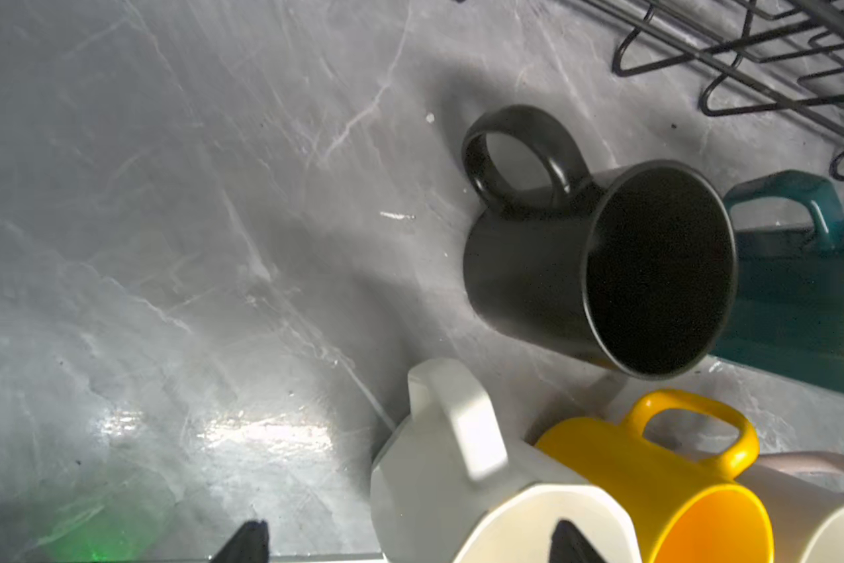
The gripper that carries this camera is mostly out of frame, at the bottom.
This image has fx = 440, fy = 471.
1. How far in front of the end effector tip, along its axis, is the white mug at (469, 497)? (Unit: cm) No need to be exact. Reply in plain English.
Along where the gripper points, the separation between its tips and the white mug at (469, 497) is 4 centimeters.
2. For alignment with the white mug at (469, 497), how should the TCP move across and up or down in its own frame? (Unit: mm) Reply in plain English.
To center the white mug at (469, 497) on the tool axis, the gripper moves 20 millimeters right and 32 millimeters down.
